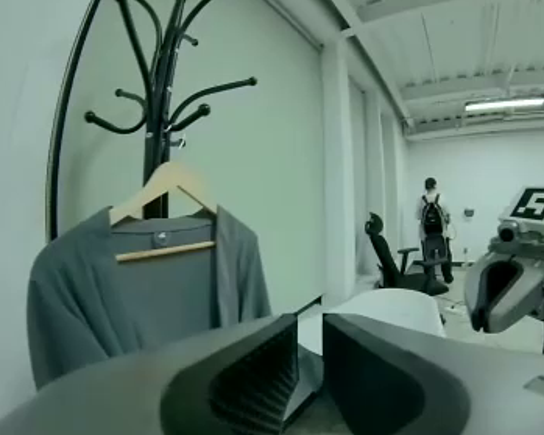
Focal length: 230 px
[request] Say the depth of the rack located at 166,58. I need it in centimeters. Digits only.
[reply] 40.8
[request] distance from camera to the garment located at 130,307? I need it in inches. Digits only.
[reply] 12.4
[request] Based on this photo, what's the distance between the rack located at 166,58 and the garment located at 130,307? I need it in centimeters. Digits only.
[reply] 45.4
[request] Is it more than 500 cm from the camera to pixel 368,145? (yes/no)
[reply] no
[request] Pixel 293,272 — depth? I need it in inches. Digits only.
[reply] 54.5
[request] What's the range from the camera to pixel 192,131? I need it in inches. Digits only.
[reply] 35.1
